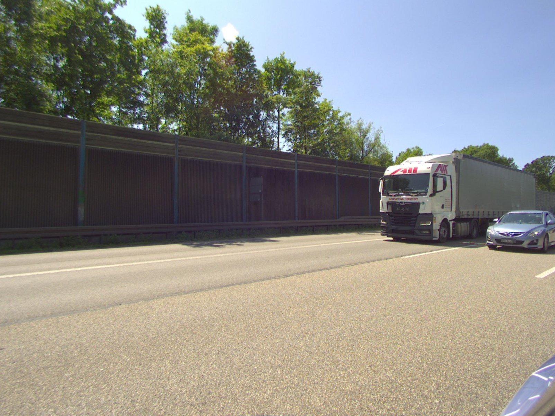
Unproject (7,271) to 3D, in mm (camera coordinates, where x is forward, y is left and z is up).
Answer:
(7599, 6106, -1379)

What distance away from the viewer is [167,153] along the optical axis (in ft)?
51.9

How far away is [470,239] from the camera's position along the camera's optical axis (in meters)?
16.7

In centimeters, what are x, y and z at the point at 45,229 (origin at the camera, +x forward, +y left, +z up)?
(1131, 779, -68)

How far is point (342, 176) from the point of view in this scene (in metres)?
24.4

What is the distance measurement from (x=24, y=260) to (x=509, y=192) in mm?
23927

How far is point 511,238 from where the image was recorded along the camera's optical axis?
12.4m

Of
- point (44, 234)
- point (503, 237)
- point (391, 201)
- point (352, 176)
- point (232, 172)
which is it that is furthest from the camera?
point (352, 176)

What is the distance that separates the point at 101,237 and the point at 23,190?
3.08 meters

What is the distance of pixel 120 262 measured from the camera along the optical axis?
8920 mm

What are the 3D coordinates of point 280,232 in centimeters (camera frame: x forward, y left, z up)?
(1942, -14, -131)

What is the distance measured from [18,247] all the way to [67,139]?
4290 mm

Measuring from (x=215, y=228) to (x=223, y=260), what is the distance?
21.5ft

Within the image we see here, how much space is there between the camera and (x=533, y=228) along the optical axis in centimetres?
1215

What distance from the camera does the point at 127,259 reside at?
951cm

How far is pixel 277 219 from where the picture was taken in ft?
66.1

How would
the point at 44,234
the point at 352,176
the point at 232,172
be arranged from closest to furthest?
the point at 44,234, the point at 232,172, the point at 352,176

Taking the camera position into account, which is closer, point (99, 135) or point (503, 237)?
point (503, 237)

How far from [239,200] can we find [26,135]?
31.7 ft

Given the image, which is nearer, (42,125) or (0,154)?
(0,154)

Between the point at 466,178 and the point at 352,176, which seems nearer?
the point at 466,178

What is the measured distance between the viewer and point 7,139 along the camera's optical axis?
1180 cm

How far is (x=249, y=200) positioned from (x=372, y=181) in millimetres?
12014
